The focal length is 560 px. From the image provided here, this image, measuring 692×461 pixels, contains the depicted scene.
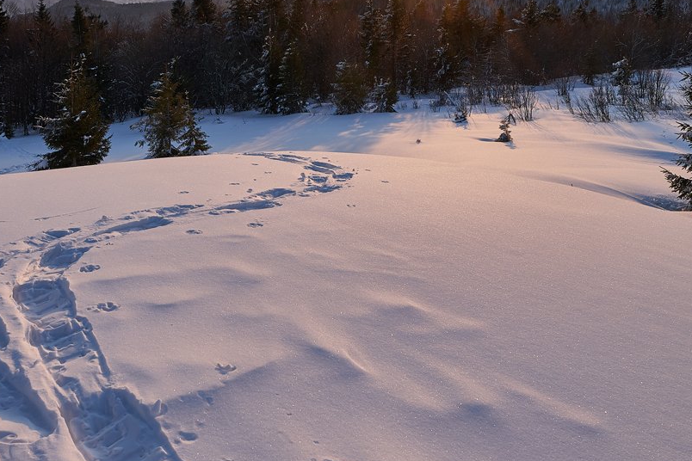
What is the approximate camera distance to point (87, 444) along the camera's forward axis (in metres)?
2.98

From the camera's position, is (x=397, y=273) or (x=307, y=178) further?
(x=307, y=178)

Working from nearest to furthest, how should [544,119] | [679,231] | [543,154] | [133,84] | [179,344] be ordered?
1. [179,344]
2. [679,231]
3. [543,154]
4. [544,119]
5. [133,84]

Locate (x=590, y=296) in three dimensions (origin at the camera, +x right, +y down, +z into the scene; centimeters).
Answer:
(211, 57, 495)

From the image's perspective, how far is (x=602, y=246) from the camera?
20.8ft

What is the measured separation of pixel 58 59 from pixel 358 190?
4226cm

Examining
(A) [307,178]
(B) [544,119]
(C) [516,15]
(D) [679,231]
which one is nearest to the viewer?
(D) [679,231]

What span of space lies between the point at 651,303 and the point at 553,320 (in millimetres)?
1070

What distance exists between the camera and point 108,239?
5.69m

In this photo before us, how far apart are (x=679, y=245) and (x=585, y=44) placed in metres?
59.1

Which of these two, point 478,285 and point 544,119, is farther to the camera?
point 544,119

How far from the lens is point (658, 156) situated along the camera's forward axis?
19126 millimetres

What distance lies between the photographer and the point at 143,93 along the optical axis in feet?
147

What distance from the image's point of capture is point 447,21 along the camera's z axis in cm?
5016

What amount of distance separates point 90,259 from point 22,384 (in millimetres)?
1944

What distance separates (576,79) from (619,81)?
1795cm

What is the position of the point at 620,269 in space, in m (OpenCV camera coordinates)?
(2.69, 0.39, 5.65)

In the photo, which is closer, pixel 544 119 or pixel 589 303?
pixel 589 303

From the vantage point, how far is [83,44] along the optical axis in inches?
1626

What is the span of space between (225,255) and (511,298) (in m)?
2.64

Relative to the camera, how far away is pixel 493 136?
23.4m

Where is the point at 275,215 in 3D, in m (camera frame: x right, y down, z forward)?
(-0.86, -0.18, 6.67)

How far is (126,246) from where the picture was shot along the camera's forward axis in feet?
18.1
